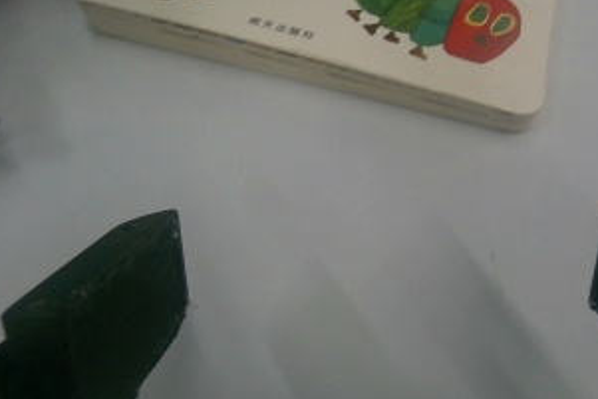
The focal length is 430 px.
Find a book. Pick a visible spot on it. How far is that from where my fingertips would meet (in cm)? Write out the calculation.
Where the fingertips would meet: at (382, 225), depth ≈ 11.2 cm
Book: at (483, 82), depth ≈ 15.2 cm
Forward = object depth - fingertip depth = 15.2 - 11.2 = 4.0 cm
Right of the fingertips ≈ 3.9 cm
Down from the fingertips ≈ -4.8 cm
Distance = sqrt(forward^2 + right^2 + down^2) = sqrt(4.0^2 + 3.9^2 + (-4.8)^2) = 7.4 cm
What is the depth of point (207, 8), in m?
0.16
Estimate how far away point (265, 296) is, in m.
0.12
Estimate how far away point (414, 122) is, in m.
0.16
